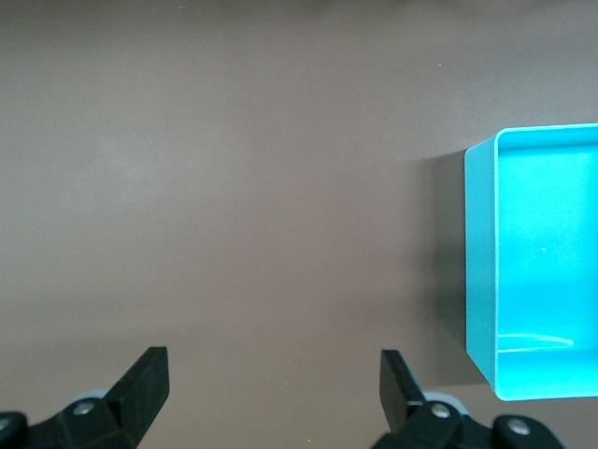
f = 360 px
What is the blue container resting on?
A plain grey-brown surface
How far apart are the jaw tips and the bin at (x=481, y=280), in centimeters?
38.3 cm
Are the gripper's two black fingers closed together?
No, there is a wide gap between the two fingers.
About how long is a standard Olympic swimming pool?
A standard Olympic swimming pool is 50 metres long.
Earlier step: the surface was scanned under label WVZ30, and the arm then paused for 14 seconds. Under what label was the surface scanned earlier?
WVZ30
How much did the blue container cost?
Can't tell from the photo
